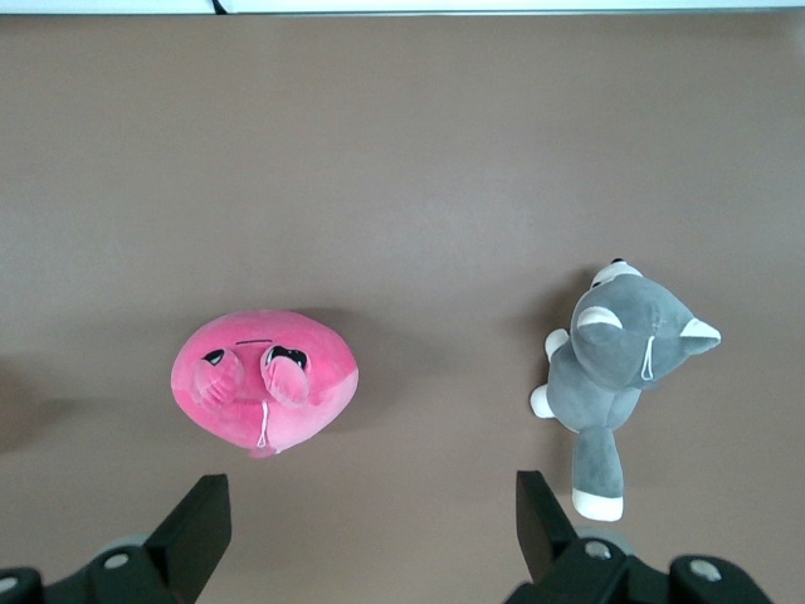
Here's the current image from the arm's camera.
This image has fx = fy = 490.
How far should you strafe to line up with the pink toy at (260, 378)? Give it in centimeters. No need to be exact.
left: 12
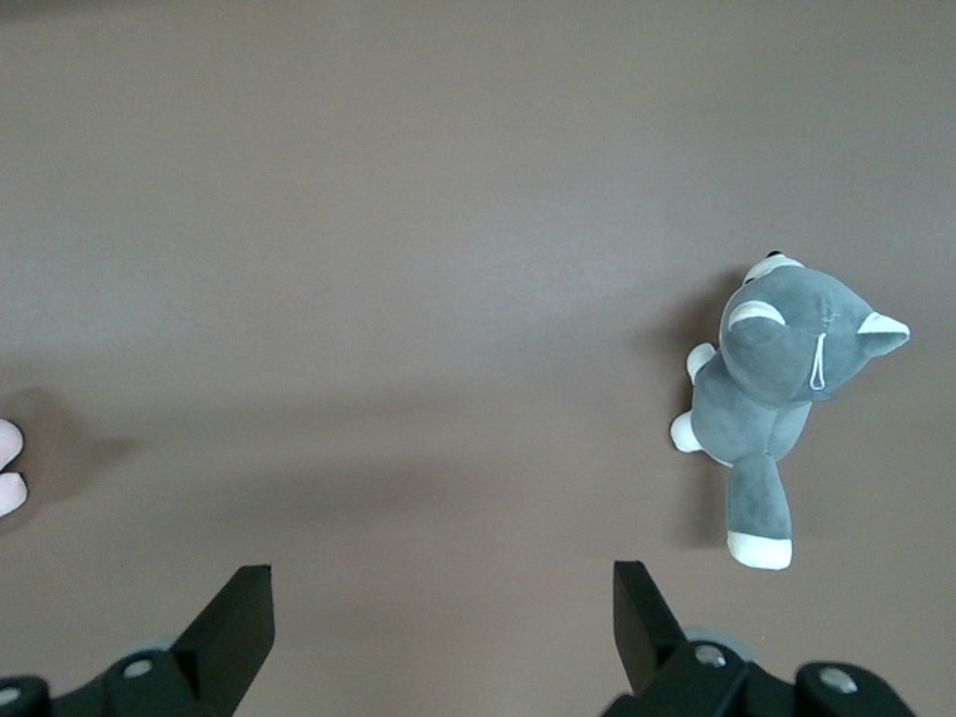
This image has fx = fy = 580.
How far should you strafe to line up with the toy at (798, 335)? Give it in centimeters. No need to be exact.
right: 26
